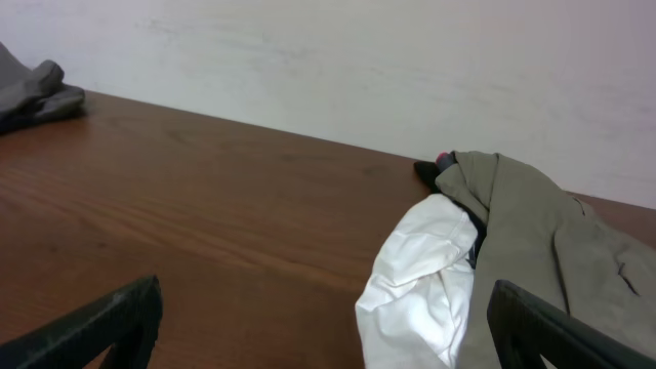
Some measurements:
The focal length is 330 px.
The depth at pixel (183, 316) is 10.6 inches.
Of the pair pixel (427, 291) and pixel (377, 346), the one farther out is pixel (427, 291).
Checking pixel (482, 241) against pixel (194, 290), the one with less depth is pixel (194, 290).
Straight-line distance, pixel (427, 291) to pixel (450, 117): 13.8 inches.
Pixel (550, 300) is at a depth of 11.8 inches.
The estimated distance from pixel (377, 346) to pixel (183, 316) is 6.2 inches.
